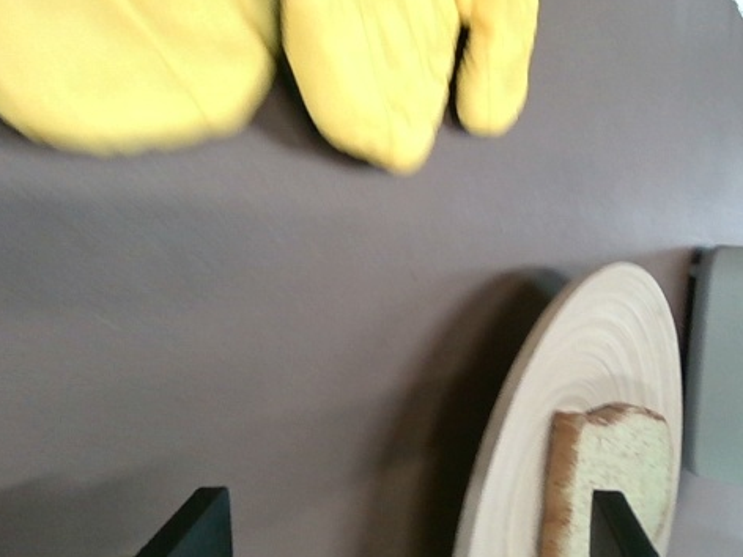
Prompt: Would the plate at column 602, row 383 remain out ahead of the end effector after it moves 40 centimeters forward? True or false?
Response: false

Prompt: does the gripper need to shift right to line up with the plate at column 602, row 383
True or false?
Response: true

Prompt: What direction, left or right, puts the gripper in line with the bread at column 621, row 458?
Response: right

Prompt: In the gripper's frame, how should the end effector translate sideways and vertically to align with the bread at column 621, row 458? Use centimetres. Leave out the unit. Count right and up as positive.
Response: (11.5, -5.6)

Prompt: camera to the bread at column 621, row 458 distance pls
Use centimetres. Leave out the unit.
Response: 37.2

